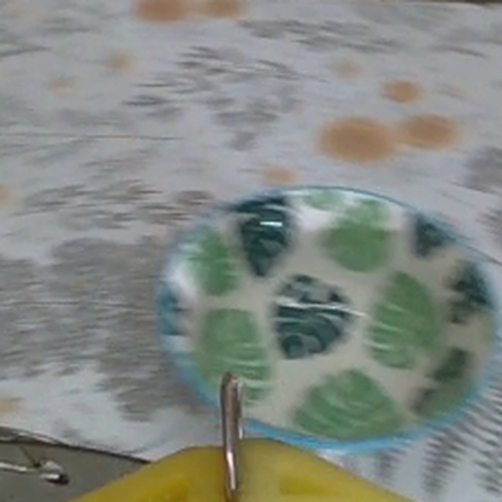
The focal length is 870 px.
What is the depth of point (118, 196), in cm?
44.2
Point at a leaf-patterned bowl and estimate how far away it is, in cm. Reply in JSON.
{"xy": [352, 314], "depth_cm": 36.3}
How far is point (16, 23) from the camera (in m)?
0.573
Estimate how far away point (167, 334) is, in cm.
30.5
